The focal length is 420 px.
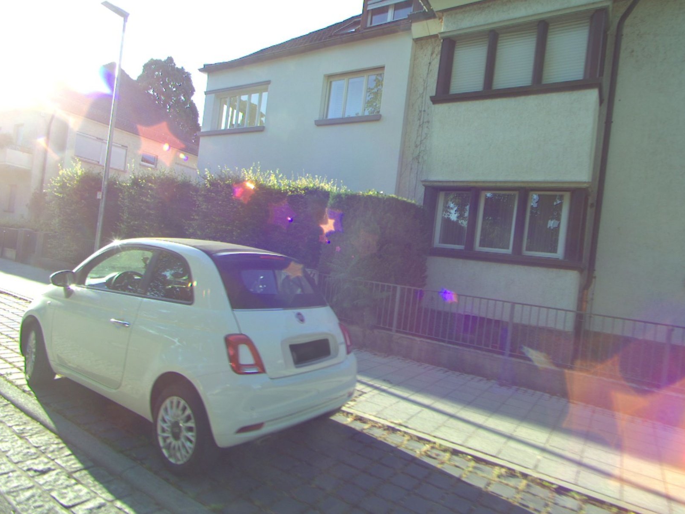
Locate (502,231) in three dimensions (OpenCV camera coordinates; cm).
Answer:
(343, -53, 886)

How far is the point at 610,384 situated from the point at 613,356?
115 inches

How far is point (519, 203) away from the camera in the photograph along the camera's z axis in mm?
7782

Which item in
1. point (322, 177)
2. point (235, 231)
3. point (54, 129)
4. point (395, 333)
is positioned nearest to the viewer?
point (395, 333)

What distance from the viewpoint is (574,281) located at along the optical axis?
23.6 feet

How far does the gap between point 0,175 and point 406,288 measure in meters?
26.5

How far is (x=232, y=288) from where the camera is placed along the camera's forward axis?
9.87 feet

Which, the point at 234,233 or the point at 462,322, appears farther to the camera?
the point at 234,233

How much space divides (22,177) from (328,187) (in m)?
21.0

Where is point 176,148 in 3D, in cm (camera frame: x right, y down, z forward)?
(-1054, -663, 2781)

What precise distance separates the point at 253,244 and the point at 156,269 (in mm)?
6076

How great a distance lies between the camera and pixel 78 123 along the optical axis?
23.3 meters

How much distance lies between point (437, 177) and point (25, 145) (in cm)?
2280

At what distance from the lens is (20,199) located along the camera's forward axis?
2279cm

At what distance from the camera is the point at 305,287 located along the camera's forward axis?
12.0 feet

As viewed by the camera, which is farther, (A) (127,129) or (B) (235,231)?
(A) (127,129)

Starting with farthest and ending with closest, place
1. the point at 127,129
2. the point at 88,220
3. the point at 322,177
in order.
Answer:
the point at 127,129, the point at 88,220, the point at 322,177

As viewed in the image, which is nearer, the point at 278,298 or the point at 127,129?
the point at 278,298

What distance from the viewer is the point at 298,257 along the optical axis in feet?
29.6

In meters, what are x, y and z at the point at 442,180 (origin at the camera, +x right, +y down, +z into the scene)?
(2.08, -1.52, 8.68)

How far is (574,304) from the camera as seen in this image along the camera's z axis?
725cm

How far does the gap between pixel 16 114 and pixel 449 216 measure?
25186 millimetres

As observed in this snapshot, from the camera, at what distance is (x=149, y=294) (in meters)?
3.34
